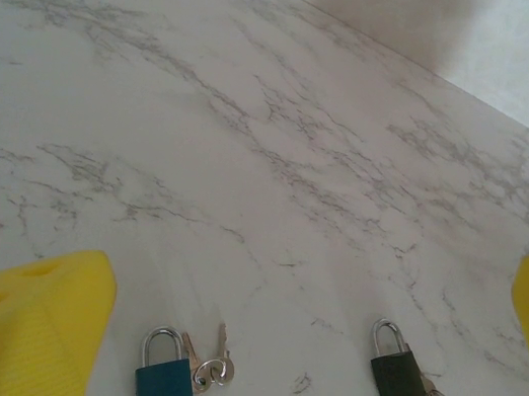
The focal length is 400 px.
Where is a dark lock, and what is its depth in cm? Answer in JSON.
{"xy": [397, 375], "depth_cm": 24.5}
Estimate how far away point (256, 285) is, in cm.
24.7
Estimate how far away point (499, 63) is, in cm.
56.0
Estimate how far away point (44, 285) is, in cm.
7.4
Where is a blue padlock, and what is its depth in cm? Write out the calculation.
Position in the image: (167, 378)
Edges: (142, 361), (189, 361)
Span in the image = 189 - 142 = 47 px
Actual span ≈ 2.2 cm
Distance from the camera = focal length * actual span / span in the image = 400 * 2.2 / 47 = 18.7 cm
